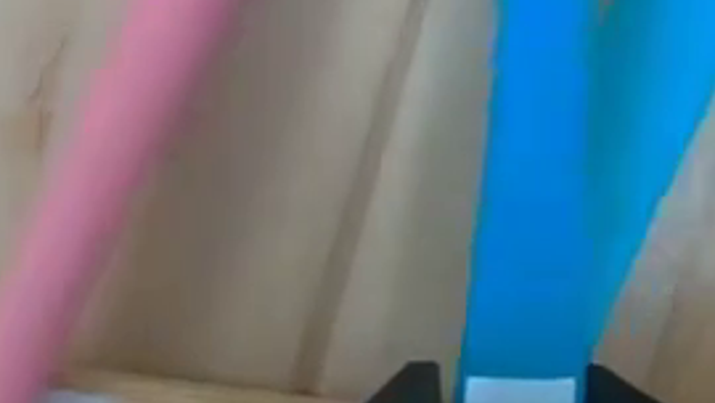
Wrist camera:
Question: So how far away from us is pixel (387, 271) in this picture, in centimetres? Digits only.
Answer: 11.9

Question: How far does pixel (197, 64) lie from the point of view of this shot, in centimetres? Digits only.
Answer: 11.4

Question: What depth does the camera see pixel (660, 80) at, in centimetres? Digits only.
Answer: 10.3

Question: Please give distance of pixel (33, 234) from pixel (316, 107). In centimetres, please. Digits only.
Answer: 4.0

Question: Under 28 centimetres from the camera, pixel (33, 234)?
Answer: Yes

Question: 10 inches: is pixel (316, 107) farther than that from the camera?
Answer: No

